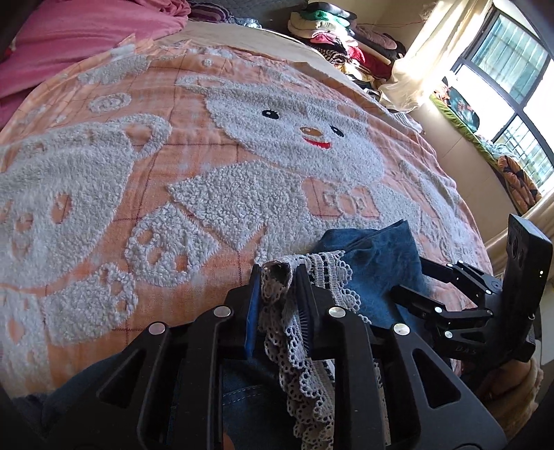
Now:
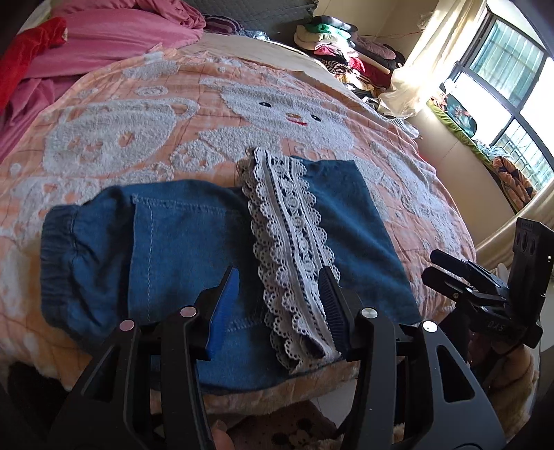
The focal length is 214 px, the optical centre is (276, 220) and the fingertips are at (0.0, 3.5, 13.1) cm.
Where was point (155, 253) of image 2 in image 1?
out of view
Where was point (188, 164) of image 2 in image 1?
[157, 269]
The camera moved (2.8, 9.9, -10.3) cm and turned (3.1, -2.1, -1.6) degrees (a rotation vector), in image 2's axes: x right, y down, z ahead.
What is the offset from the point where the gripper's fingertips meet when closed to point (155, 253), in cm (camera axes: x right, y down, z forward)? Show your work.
Match in image 1: out of view, so can't triangulate
Depth by eye ≈ 12.1 cm
Right of the camera ≈ -7.8 cm
Down from the camera ≈ 2.1 cm
Offset = (right, down, depth) − fingertips = (-7.8, 2.1, 12.1) − (0.0, 3.5, 13.1) = (-7.8, -1.4, -1.0) cm
Between the fingers? no
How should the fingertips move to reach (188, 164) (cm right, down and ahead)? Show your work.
Match in image 1: (157, 269)
Lens distortion: too large to triangulate
Depth by eye ≈ 22.3 cm
Right of the camera ≈ -10.1 cm
Down from the camera ≈ -6.4 cm
Offset = (right, down, depth) − fingertips = (-10.1, -6.4, 22.3) − (0.0, 3.5, 13.1) = (-10.1, -9.9, 9.2) cm
Between the fingers? no
